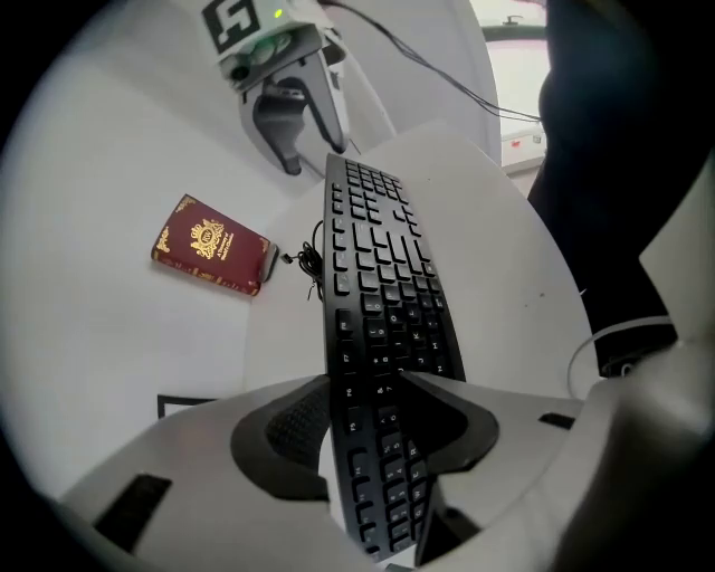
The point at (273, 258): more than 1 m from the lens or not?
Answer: No
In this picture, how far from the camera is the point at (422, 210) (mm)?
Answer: The camera is 220 mm from the point at (422, 210).
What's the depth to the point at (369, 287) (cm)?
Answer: I'd estimate 12.9 cm.
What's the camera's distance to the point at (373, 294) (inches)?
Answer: The camera is 5.1 in from the point at (373, 294).
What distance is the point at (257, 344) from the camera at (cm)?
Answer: It's about 34.8 cm away.
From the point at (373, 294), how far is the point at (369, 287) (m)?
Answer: Best guess: 0.006 m.
